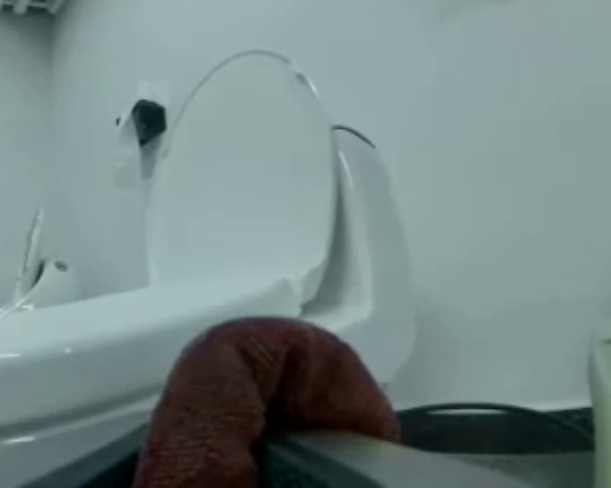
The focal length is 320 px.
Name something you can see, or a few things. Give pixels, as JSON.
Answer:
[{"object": "cloth", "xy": [223, 484]}]

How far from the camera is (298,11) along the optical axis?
791mm

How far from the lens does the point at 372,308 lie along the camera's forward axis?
32.8 centimetres

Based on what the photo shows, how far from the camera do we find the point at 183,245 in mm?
475

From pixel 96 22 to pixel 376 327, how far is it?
6.635 feet

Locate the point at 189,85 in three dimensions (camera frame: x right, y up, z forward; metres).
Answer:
(-0.366, 0.550, 0.979)

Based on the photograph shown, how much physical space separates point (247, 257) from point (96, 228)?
1.22 meters

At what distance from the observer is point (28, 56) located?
1463 mm

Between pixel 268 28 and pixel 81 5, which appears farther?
pixel 81 5

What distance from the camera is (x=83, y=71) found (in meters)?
1.35

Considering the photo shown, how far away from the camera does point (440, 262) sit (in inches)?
26.16

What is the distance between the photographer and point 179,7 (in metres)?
1.01

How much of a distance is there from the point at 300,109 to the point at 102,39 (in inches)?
62.25

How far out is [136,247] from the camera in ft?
3.67

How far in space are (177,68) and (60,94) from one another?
46.80 inches

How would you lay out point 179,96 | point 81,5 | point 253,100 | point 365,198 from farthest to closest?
point 81,5
point 179,96
point 253,100
point 365,198

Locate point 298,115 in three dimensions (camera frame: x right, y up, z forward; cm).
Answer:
(-0.4, 17.0, 41.7)
